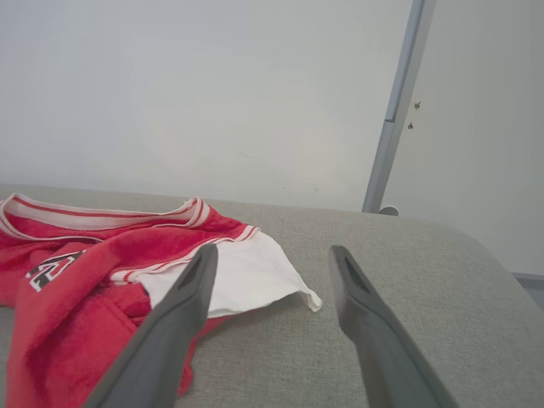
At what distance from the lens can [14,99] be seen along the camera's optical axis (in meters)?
0.496

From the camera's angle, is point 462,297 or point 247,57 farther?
point 247,57

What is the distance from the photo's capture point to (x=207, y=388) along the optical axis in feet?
0.624

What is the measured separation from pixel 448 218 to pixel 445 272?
0.365 meters

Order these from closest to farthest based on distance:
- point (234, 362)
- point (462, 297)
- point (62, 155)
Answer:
1. point (234, 362)
2. point (462, 297)
3. point (62, 155)

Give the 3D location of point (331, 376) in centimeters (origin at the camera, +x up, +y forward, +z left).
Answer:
(-12.1, 19.9, -4.2)

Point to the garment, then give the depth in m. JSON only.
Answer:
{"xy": [74, 267], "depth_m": 0.188}

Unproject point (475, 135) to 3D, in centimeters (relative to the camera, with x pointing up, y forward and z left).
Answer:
(12.5, 51.8, -37.5)

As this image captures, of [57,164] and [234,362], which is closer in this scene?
[234,362]

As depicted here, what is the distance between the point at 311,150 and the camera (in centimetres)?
50.9

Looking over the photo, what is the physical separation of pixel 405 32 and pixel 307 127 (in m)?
0.197

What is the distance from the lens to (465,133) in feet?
1.696

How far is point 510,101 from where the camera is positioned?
0.484 m

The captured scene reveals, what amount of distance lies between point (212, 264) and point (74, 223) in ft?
0.761

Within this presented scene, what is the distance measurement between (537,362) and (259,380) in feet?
0.719

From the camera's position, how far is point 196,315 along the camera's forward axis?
8.3 cm

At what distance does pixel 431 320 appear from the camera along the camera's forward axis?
243 mm

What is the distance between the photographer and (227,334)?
0.224m
